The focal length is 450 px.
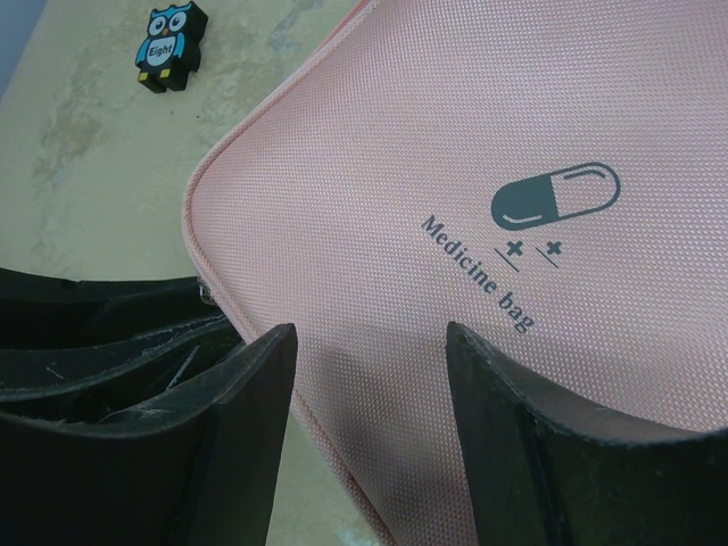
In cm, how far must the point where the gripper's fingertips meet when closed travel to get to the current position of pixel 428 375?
2.4

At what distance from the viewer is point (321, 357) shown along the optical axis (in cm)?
16.1

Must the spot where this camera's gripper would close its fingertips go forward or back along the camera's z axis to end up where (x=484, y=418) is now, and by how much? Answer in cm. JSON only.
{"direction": "back", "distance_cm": 4.9}

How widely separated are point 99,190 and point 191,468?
0.391 m

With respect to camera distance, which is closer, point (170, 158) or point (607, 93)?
point (607, 93)

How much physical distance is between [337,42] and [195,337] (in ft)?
0.480

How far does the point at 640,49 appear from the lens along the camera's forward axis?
0.489 feet

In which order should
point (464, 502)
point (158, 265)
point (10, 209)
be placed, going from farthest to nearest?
point (10, 209), point (158, 265), point (464, 502)

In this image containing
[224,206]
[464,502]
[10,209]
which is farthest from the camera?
[10,209]

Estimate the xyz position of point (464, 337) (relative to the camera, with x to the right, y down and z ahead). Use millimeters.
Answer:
(26, 16, 128)

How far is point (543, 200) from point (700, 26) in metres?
0.077

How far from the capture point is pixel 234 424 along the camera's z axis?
3.41 inches

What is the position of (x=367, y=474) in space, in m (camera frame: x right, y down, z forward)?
(-0.002, 0.065, 0.148)

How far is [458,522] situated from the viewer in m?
0.134

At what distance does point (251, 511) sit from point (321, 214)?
0.357 feet

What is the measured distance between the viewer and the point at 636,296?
5.05 inches

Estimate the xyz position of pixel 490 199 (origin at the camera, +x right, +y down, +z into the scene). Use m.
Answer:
(0.040, -0.027, 0.151)

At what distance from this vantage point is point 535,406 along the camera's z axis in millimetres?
78

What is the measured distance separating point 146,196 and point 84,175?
0.087m

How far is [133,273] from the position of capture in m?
0.344

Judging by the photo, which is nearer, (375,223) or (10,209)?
(375,223)

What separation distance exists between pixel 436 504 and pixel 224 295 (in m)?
0.113

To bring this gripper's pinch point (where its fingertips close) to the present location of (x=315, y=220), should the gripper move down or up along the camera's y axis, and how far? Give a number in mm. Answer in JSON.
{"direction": "up", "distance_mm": 41}

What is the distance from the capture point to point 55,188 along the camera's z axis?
0.406 meters

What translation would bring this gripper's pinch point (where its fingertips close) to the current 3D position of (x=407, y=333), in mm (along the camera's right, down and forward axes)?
(13, 0, 1)

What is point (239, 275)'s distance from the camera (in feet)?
0.607

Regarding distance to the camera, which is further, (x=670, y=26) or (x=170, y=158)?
(x=170, y=158)
